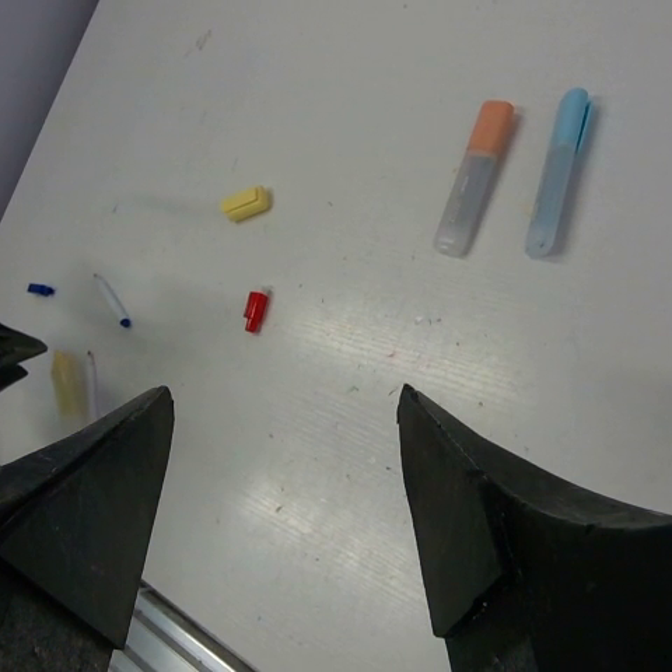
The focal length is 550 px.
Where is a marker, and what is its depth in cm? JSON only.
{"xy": [576, 108], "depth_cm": 36.8}
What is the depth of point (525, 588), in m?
0.062
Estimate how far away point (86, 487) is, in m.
0.091
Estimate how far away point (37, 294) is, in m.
0.651
